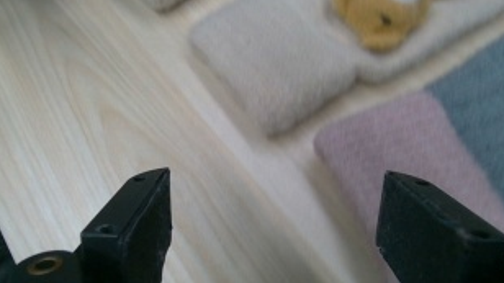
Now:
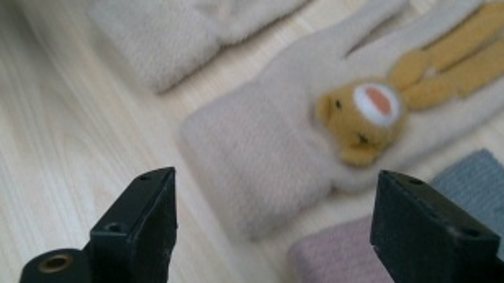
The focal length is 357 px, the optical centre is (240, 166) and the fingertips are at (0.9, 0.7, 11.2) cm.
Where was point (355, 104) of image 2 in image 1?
out of view
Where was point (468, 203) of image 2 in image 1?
out of view
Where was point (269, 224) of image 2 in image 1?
[291, 116]
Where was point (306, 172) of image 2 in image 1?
[328, 60]
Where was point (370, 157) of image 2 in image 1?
[395, 40]
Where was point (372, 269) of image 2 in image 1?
[410, 145]
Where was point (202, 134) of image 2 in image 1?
[212, 35]
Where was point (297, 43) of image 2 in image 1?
out of view
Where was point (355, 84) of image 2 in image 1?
out of view
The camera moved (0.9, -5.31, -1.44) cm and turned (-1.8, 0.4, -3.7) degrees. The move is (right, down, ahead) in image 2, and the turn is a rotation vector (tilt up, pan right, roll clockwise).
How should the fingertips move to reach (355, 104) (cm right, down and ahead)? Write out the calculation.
Same point in image 1: out of view, so can't triangulate
Estimated depth ~ 17.0 cm
Right of the camera = (x - centre x) * depth / focal length = (355 - 240) * 17.0 / 357 = 5.5 cm
Down from the camera = (y - centre y) * depth / focal length = (104 - 166) * 17.0 / 357 = -3.0 cm
From the fingertips = (right, down, depth) - fingertips = (5.5, -3.0, 17.0) - (0.9, 0.7, 11.2) = (4.6, -3.7, 5.8) cm
Between the fingers? no
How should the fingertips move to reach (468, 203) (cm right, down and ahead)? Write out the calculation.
Same point in image 1: out of view, so can't triangulate
Estimated depth ~ 16.6 cm
Right of the camera = (x - centre x) * depth / focal length = (468 - 240) * 16.6 / 357 = 10.6 cm
Down from the camera = (y - centre y) * depth / focal length = (203 - 166) * 16.6 / 357 = 1.7 cm
From the fingertips = (right, down, depth) - fingertips = (10.6, 1.7, 16.6) - (0.9, 0.7, 11.2) = (9.7, 1.0, 5.4) cm
Between the fingers? no
